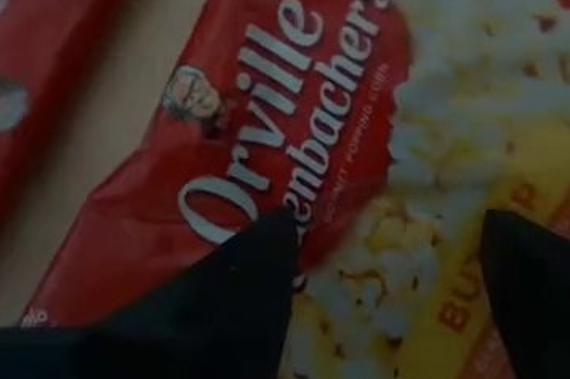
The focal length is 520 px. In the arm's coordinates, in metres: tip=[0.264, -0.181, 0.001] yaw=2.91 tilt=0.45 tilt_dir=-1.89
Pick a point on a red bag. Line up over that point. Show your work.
Red bag: pixel (482, 10)
Where the gripper would land: (393, 234)
Offset right in the image ≈ 0.018 m
Offset up in the image ≈ 0.045 m
Image right, in the arm's axes = (cos(yaw), sin(yaw)) = (cos(2.91), sin(2.91)) = (-0.973, 0.230)
Image up, in the arm's axes = (-sin(yaw), cos(yaw)) = (-0.230, -0.973)
Move = offset right × image right + offset up × image up = 0.018 × (-0.973, 0.230) + 0.045 × (-0.230, -0.973) = (-0.028, -0.040) m
Target = tip + move = (0.264, -0.181) + (-0.028, -0.040) = (0.236, -0.221) m
Distance to move = √((-0.028)² + (-0.040)²) = 0.049 m
Lined up already (within 0.02 m)? 0.049 ≥ 0.02, so no
